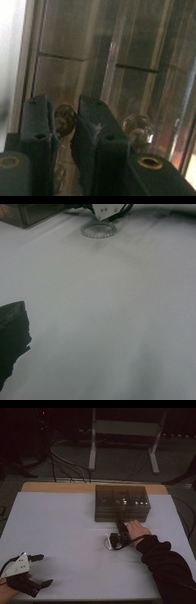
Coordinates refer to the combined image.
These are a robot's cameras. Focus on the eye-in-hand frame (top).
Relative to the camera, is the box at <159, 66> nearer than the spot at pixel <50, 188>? Nope.
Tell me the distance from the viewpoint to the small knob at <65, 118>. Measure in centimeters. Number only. 9.6
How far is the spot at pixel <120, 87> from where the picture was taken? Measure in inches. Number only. 4.6
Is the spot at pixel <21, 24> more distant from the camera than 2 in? Yep.
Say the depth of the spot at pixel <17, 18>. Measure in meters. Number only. 0.107
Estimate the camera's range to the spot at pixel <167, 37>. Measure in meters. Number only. 0.113
